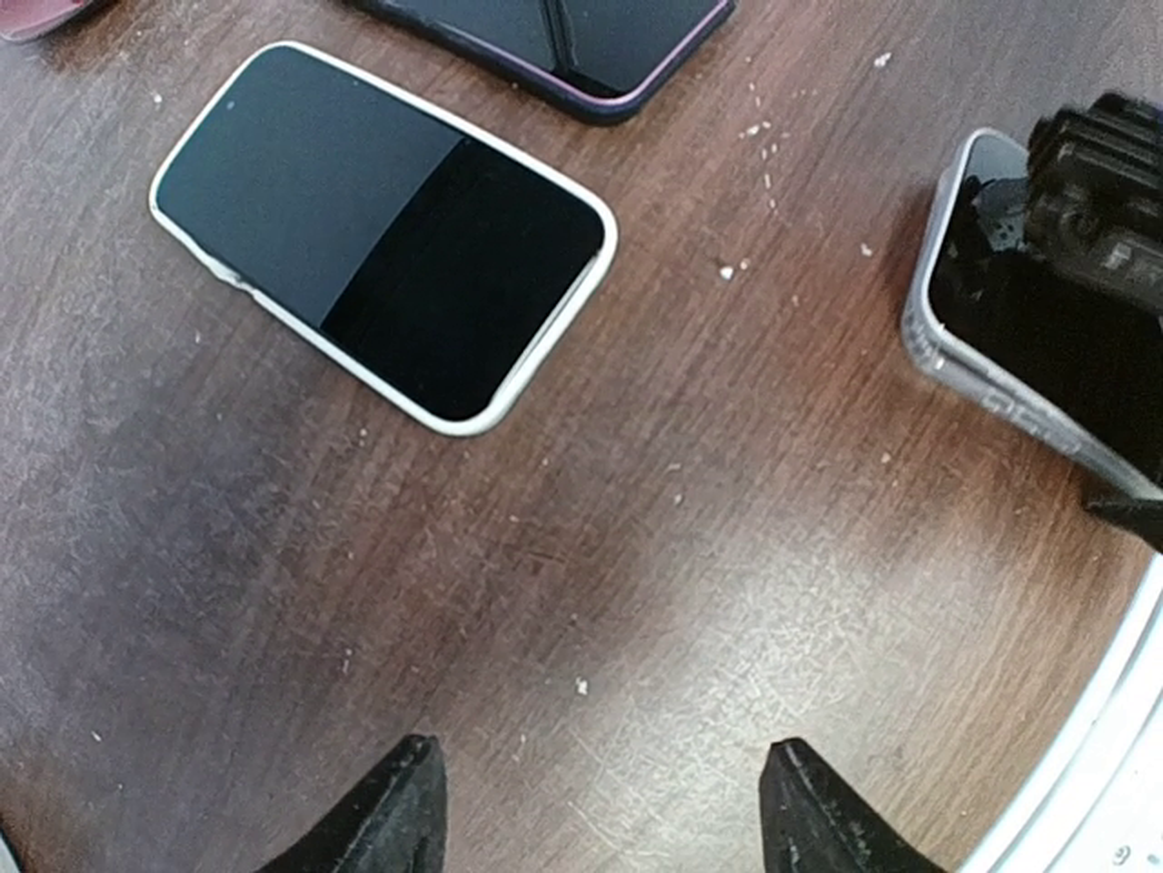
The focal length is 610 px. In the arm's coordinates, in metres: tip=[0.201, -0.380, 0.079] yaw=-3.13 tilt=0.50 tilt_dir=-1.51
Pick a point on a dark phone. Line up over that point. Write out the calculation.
Dark phone: pixel (1087, 350)
Where the gripper would land: (611, 667)
Offset right in the image: about 0.141 m
Offset up in the image: about 0.088 m
Image right, in the arm's axes = (cos(yaw), sin(yaw)) = (cos(-3.13), sin(-3.13)) = (-1.000, -0.012)
Image up, in the arm's axes = (-sin(yaw), cos(yaw)) = (0.012, -1.000)
Move = offset right * image right + offset up * image up = 0.141 * (-1.000, -0.012) + 0.088 * (0.012, -1.000) = (-0.140, -0.090) m
New position = tip + move = (0.201, -0.380) + (-0.140, -0.090) = (0.061, -0.470) m
Distance to move = sqrt((-0.140)^2 + (-0.090)^2) = 0.166 m
Lined up before moving (within 0.02 m)? 0.166 >= 0.02, so no
